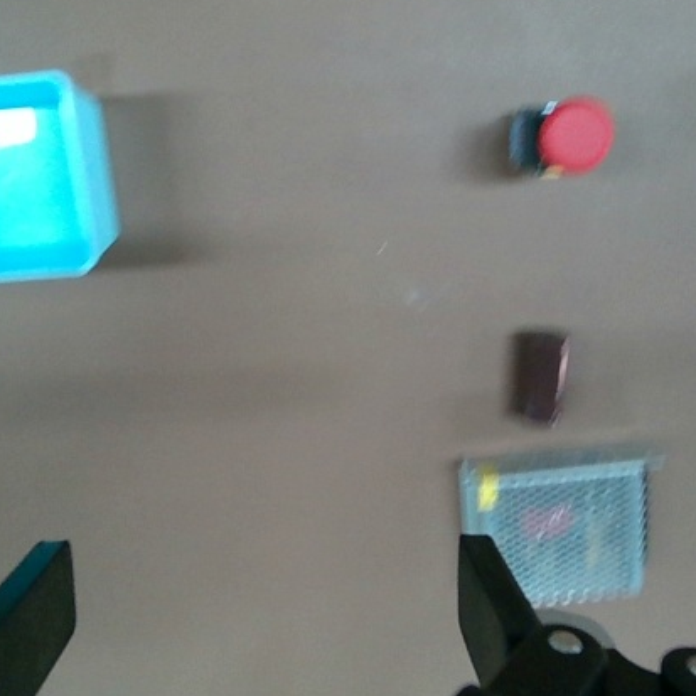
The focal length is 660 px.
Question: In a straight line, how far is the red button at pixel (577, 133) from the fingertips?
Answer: 28.0 cm

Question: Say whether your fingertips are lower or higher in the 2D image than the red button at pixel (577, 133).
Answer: lower

